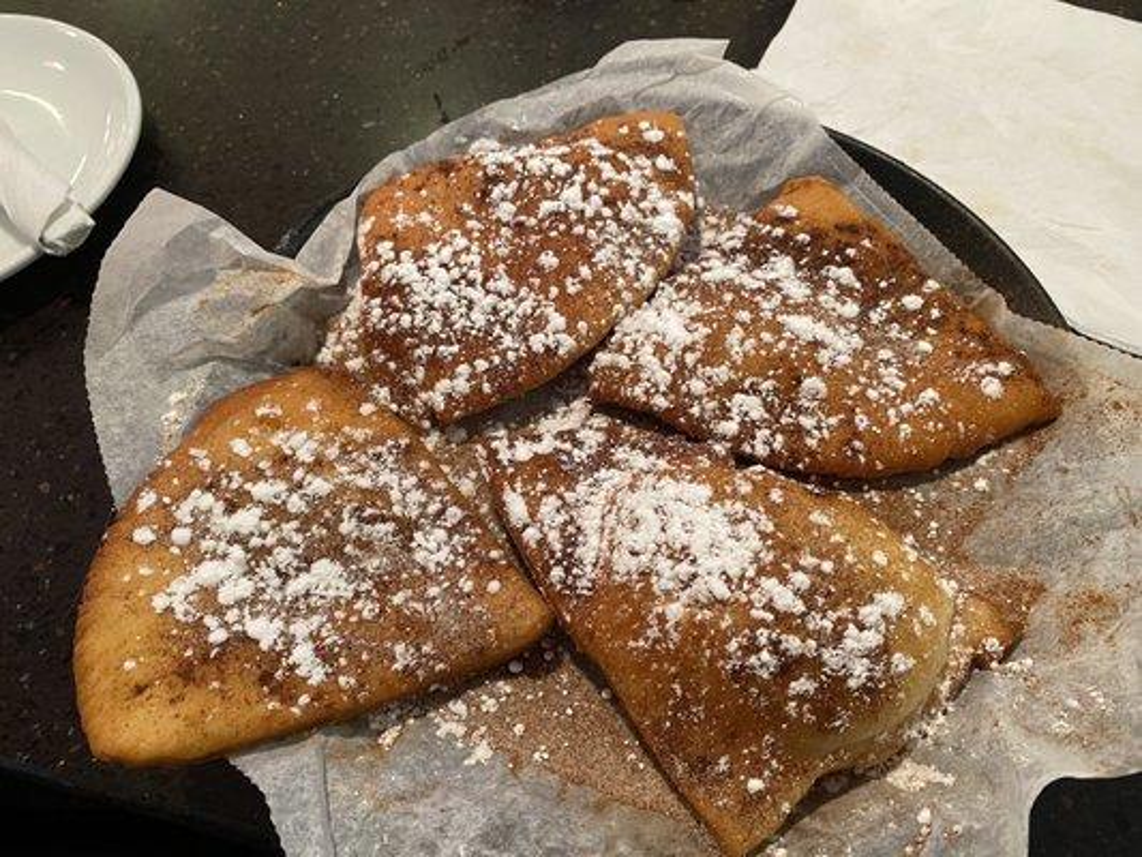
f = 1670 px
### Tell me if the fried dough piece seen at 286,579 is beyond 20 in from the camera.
No

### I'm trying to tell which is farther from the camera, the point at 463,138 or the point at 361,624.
The point at 463,138 is farther.

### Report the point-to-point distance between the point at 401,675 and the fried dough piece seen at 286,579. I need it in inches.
Best guess: 1.4 in.

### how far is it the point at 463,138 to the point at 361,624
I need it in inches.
~5.7 in

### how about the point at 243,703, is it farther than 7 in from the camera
Yes

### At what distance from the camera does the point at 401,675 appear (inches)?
Its depth is about 14.2 in.

